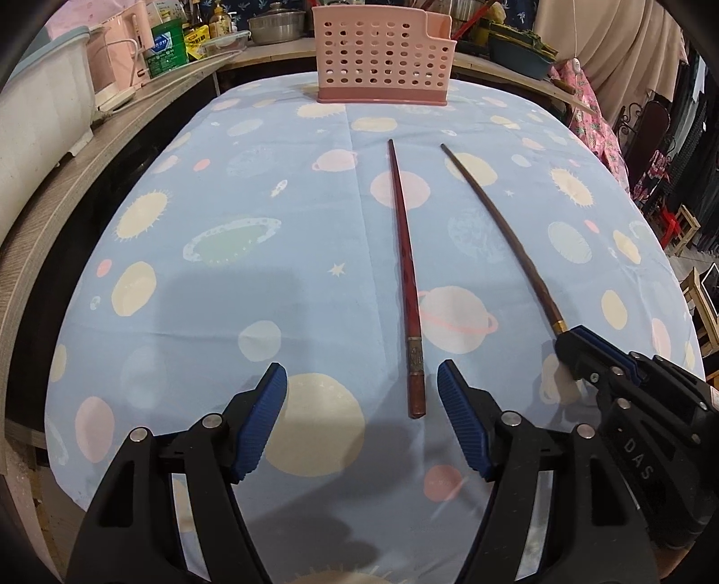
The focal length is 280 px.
the point at x=393, y=364 observed depth:
134 mm.
depth to the point at x=564, y=420:
113 mm.
depth at the point at x=297, y=205:
193 mm.
range to the point at x=315, y=149:
235 mm.
the point at x=554, y=275 camera distance:
165 mm.
distance from the point at x=554, y=275 to the point at x=450, y=289:
89 mm.
